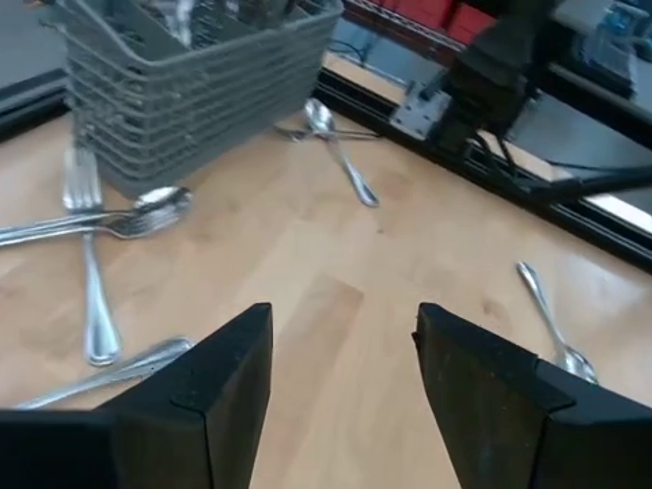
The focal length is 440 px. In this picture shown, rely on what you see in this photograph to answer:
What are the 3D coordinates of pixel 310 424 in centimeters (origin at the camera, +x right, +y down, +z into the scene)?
(-1.1, 12.3, 30.0)

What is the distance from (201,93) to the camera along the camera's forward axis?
1.225ft

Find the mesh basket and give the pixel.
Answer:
(190,82)

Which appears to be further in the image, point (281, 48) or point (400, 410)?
point (281, 48)

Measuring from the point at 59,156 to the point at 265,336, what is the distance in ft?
1.294

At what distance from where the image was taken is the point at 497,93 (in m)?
0.530

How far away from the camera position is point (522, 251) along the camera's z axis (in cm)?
53.5

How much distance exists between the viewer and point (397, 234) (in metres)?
0.479

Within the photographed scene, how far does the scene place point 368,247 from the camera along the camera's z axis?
44.8cm

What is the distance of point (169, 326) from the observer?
1.034ft

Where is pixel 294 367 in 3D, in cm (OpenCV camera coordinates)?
(-2.4, 9.2, 32.7)

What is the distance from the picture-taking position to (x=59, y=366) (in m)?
0.271

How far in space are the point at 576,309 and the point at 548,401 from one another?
19.49 inches

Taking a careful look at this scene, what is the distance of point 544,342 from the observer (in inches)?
17.13

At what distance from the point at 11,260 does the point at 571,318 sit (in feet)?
1.709

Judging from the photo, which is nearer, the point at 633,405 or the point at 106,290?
the point at 633,405

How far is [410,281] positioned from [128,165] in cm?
27.9
